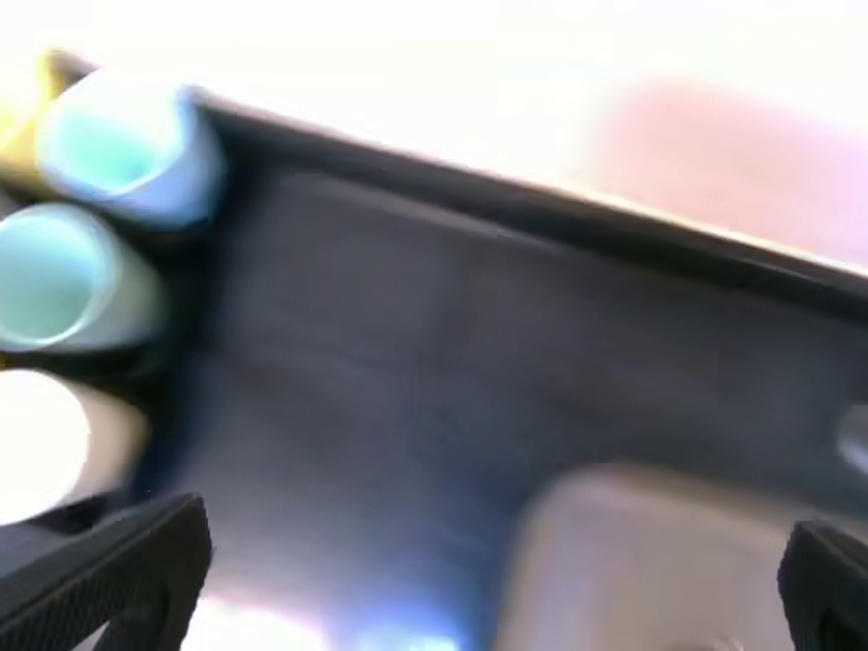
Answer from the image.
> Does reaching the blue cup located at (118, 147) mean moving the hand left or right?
left
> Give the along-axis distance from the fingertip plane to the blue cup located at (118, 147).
around 22.9 centimetres
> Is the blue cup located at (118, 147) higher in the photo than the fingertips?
yes
